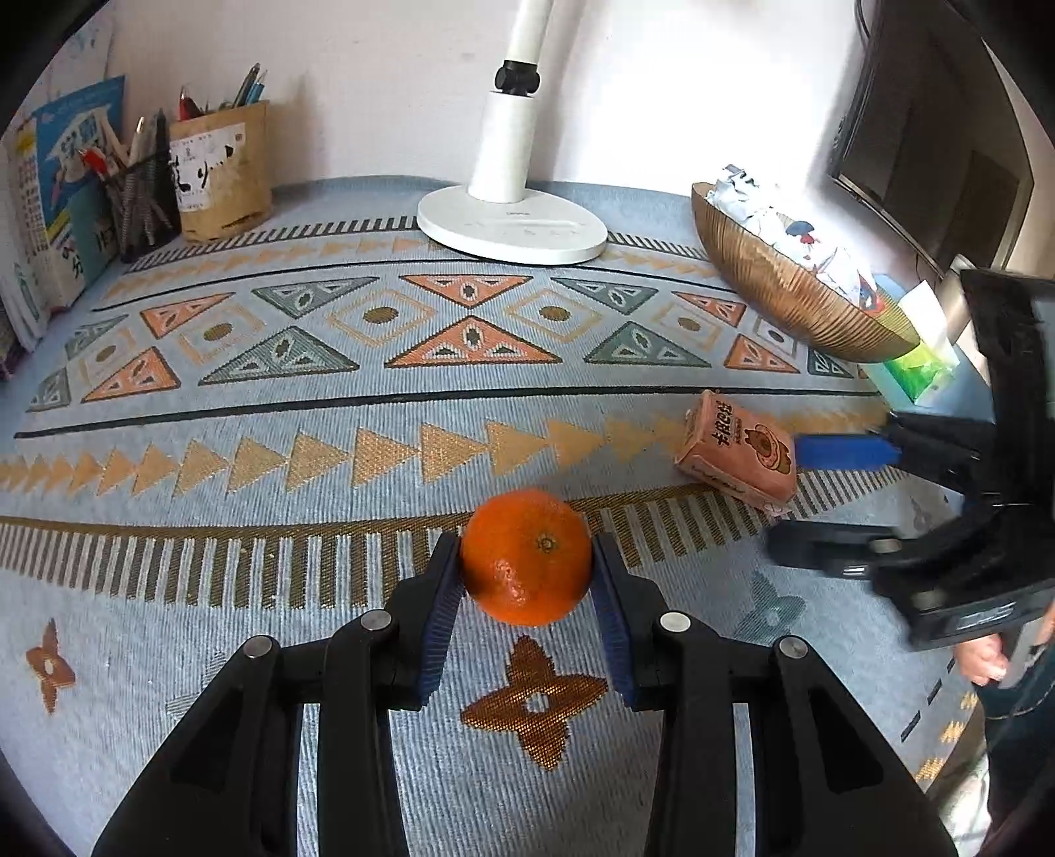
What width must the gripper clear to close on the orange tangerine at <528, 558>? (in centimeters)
3.5 cm wide.
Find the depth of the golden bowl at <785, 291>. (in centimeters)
I'd say 22.9 cm.
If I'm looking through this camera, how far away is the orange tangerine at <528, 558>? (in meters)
Roughly 0.097 m.
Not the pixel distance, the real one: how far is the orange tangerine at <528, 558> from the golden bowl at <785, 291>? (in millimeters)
~264 mm
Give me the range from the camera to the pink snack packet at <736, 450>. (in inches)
The camera is 6.1 in from the pink snack packet at <736, 450>.
